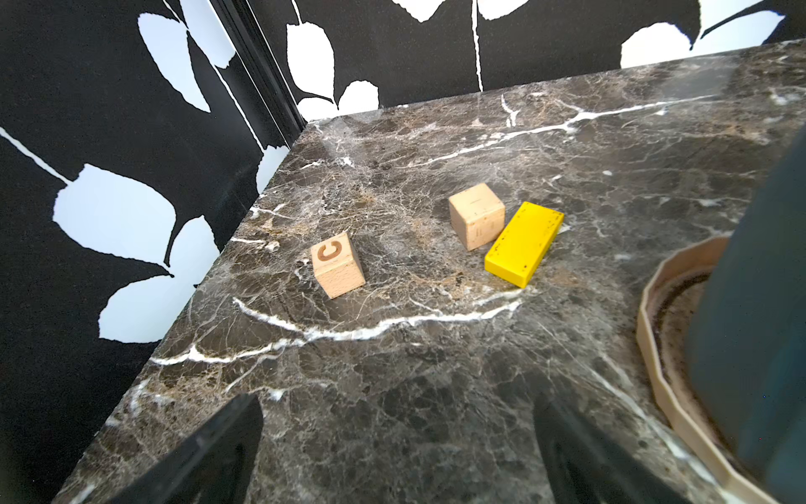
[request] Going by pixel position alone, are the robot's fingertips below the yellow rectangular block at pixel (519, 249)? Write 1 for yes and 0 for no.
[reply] 1
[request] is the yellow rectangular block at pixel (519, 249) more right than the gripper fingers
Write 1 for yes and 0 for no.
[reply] 1
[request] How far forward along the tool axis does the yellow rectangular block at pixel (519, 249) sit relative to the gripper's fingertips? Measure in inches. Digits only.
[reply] 4.0
